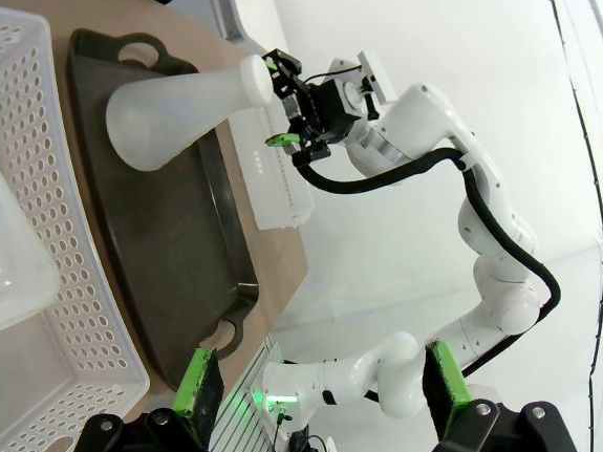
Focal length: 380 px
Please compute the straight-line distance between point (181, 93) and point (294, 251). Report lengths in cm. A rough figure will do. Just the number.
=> 64
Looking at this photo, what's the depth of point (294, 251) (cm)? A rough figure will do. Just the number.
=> 95
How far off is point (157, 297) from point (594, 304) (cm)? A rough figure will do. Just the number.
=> 231
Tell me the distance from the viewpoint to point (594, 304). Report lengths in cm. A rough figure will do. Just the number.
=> 172
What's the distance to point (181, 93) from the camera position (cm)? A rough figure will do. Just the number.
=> 35
